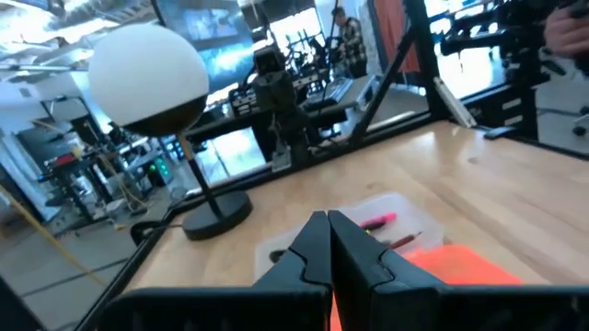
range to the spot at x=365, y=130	75 cm.
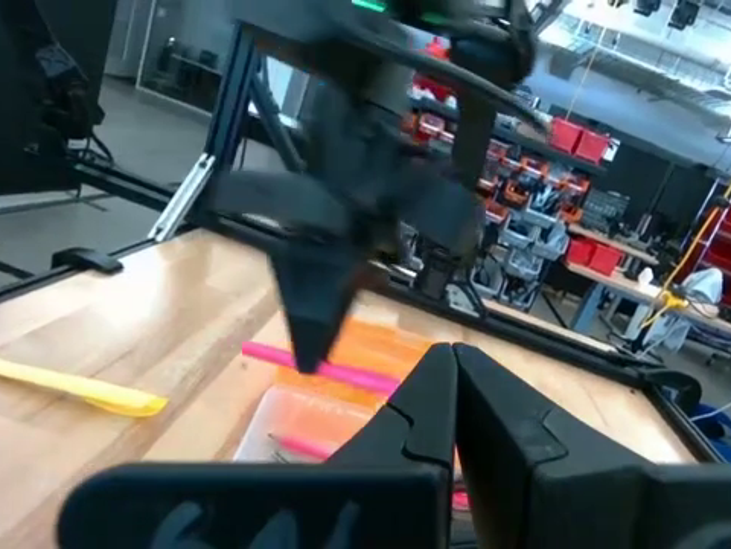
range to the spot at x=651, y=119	414 cm.
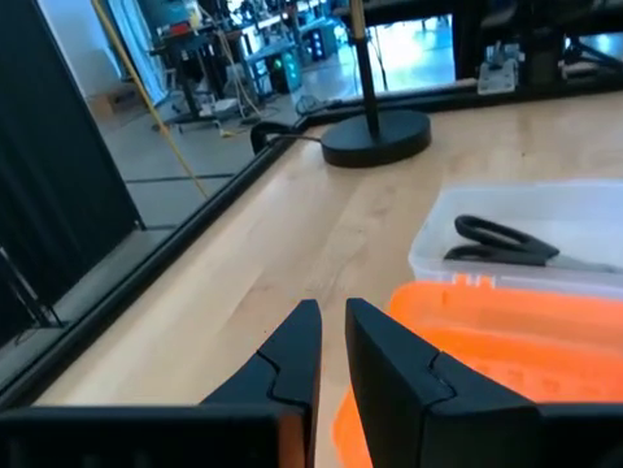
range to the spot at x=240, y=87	407 cm.
